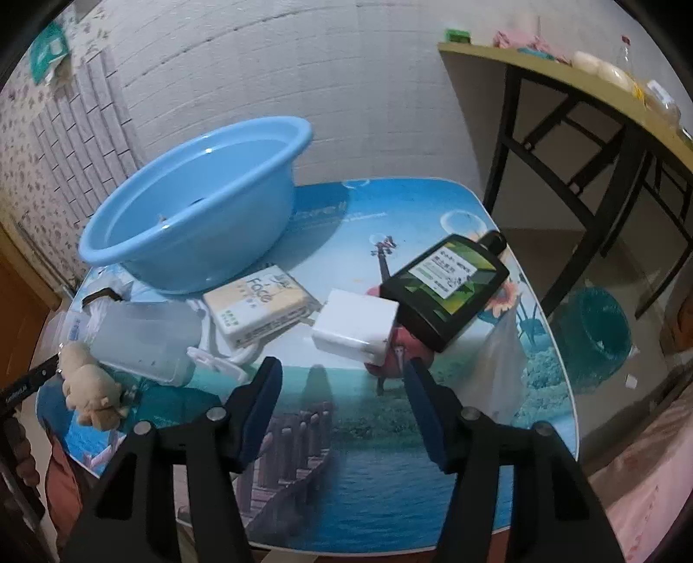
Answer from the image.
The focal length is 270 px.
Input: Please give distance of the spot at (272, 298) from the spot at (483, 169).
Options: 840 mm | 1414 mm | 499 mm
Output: 840 mm
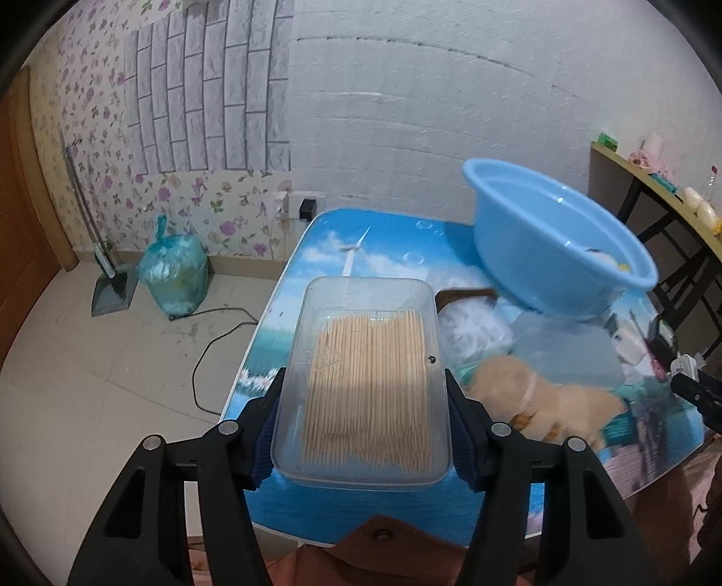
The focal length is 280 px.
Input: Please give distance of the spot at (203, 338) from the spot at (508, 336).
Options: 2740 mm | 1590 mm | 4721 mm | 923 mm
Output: 923 mm
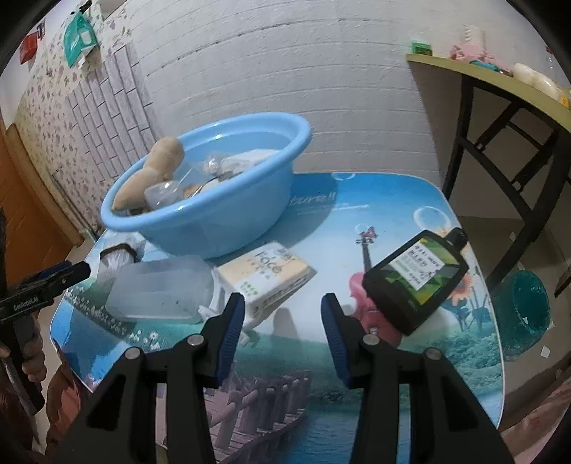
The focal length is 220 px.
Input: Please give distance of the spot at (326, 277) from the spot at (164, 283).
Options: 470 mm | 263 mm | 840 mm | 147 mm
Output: 147 mm
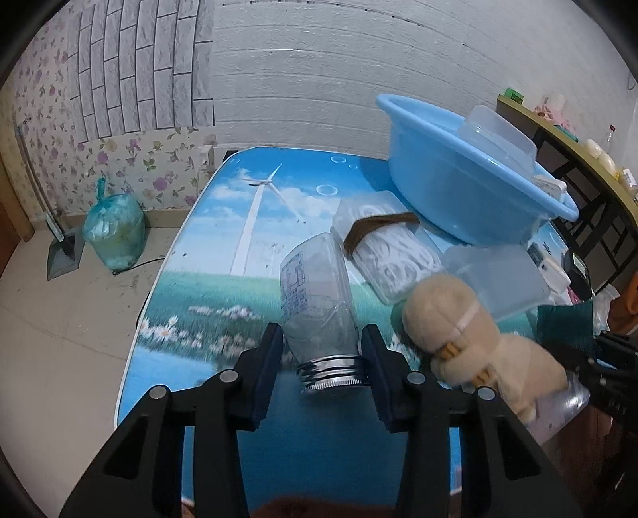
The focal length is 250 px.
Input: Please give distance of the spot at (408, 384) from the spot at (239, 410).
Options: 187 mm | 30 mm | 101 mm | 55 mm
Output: 55 mm
